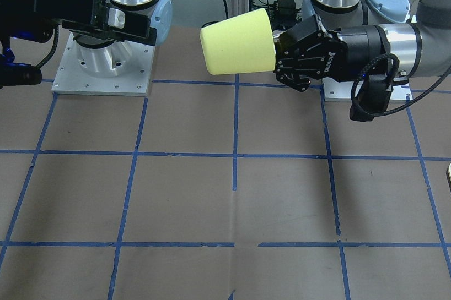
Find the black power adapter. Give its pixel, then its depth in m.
(284, 7), 2.231 m
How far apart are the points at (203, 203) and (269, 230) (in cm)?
16.8
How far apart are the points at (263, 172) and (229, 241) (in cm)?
19.9
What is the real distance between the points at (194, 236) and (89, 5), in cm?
57.1
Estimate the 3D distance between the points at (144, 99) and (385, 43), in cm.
72.5
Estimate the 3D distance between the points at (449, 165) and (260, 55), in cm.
70.0
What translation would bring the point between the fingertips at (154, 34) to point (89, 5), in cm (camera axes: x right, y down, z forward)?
-3.7, 0.7, -8.8
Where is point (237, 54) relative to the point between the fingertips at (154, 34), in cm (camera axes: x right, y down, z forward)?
9.7, 1.8, 1.6
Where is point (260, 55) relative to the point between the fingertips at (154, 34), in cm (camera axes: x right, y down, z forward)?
12.6, 1.9, 1.8
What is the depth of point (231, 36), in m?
0.462
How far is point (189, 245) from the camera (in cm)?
84.3
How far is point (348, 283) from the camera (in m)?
0.822
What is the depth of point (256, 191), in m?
0.919
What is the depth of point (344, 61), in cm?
51.3
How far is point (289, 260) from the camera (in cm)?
83.8
